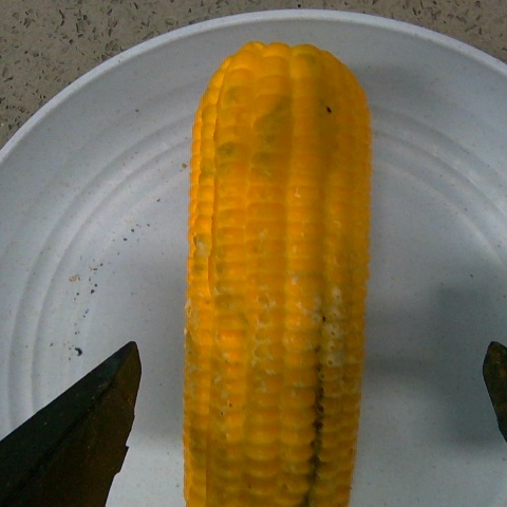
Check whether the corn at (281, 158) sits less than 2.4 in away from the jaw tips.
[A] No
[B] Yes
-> B
